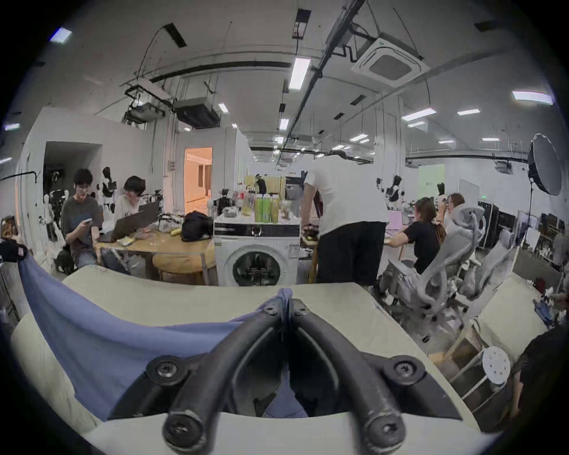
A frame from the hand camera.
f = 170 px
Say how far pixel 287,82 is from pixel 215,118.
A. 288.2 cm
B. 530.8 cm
A. 288.2 cm

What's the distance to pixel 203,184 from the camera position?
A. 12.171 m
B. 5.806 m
B. 5.806 m

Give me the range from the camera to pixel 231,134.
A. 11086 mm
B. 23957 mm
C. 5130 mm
C. 5130 mm

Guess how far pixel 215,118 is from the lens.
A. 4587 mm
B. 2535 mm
A. 4587 mm

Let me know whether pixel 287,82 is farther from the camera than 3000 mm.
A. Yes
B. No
A. Yes

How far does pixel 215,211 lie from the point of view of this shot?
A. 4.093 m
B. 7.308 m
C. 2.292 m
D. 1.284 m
C. 2.292 m

